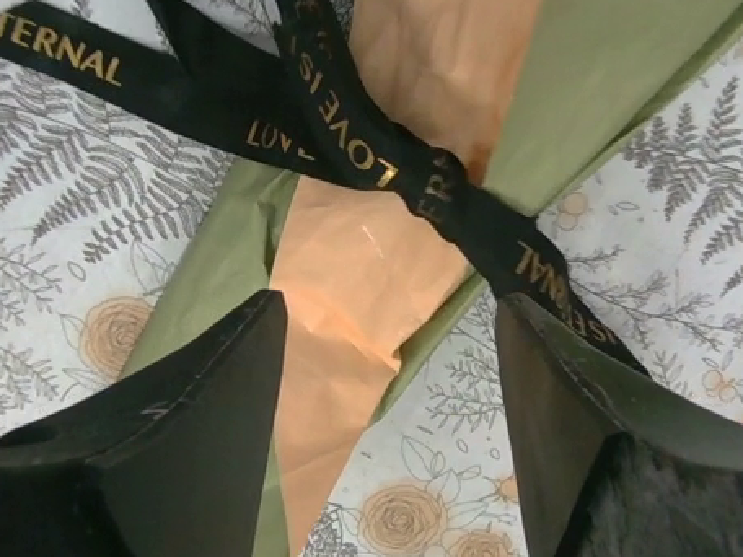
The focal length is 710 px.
> Tell me how much farther the gripper must advance to line up with the black ribbon. Use millimeters. Return JSON.
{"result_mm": 103}
> How far left/right must the TCP travel to sit in line with the black ribbon? Use millimeters. Return JSON. Use signs: + is right.
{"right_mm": -37}
